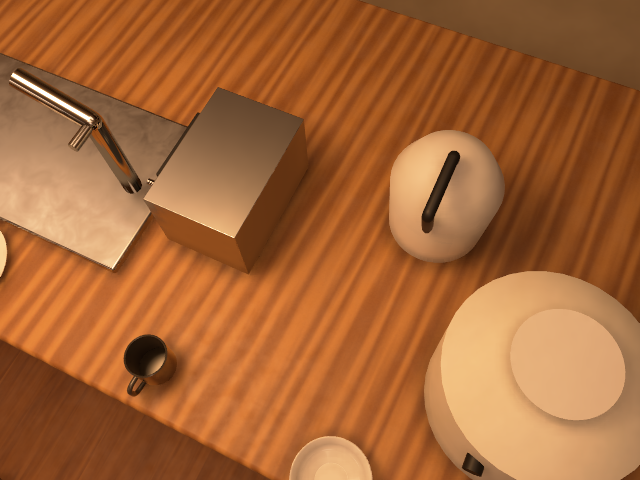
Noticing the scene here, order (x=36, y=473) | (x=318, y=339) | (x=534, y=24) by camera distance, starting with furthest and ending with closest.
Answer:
1. (x=534, y=24)
2. (x=36, y=473)
3. (x=318, y=339)

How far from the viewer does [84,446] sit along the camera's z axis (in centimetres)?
214.8

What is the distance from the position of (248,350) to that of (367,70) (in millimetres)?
818

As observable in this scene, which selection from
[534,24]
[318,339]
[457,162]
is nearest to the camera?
[457,162]

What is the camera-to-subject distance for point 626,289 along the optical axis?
1.353m

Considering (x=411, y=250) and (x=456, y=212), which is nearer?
(x=456, y=212)

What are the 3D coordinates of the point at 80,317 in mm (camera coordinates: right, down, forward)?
(-542, 175, 1369)

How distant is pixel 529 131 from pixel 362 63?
18.78 inches

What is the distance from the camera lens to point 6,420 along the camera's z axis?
2195mm

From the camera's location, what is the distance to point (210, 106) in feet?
4.450

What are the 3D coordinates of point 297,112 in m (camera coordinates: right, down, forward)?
(-0.059, -0.334, 1.586)

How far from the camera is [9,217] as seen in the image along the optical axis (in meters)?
1.454

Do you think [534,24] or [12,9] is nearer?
[12,9]

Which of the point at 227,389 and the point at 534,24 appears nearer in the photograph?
the point at 227,389

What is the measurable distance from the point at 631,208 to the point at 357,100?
2.369 feet

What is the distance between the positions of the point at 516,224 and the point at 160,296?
2.778 ft

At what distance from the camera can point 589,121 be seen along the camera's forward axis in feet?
5.061

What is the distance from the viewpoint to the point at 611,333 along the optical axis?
3.341 feet

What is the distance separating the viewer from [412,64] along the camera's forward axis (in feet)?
5.377

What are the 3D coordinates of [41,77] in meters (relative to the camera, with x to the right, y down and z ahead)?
(-0.751, -0.438, 1.631)

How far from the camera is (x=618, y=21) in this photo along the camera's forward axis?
93.71 inches

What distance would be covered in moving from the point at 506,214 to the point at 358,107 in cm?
47.0

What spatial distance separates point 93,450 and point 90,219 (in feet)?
3.565
